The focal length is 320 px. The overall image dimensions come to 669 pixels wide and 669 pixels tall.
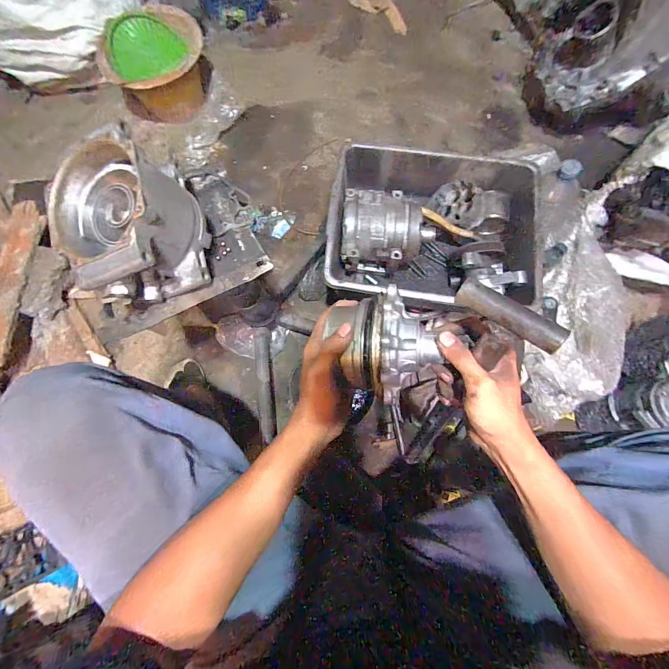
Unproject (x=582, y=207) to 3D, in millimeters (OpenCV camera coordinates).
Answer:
(605, -311, 784)

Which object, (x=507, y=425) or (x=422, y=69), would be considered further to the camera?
(x=422, y=69)

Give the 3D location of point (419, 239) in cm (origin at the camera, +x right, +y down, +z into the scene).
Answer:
(15.2, -17.0, 57.6)

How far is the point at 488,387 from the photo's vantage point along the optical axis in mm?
296

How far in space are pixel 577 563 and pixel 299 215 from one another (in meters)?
0.845

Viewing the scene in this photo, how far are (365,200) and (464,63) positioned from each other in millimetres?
820

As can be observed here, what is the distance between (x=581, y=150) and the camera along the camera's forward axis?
952 mm

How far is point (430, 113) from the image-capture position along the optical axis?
3.451 feet

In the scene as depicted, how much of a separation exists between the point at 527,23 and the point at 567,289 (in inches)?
31.23

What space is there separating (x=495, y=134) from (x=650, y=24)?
1.106 feet

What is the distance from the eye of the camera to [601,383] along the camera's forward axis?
2.247 feet

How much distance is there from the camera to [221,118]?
90.4 centimetres

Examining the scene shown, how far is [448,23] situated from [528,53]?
0.901 ft

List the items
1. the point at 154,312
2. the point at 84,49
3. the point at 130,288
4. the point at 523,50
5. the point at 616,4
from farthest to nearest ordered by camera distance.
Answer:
1. the point at 523,50
2. the point at 84,49
3. the point at 616,4
4. the point at 154,312
5. the point at 130,288

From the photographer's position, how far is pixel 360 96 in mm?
1174

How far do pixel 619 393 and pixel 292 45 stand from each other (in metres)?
1.429

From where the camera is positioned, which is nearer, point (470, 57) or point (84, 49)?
point (84, 49)

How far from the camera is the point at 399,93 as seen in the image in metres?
1.114

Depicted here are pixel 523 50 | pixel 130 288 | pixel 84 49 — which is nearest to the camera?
pixel 130 288

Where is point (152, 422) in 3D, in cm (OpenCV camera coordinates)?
(-19.4, 9.3, 34.1)

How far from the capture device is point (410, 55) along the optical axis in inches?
42.02

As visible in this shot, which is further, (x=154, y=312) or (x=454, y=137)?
(x=454, y=137)

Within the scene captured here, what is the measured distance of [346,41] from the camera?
108.6cm
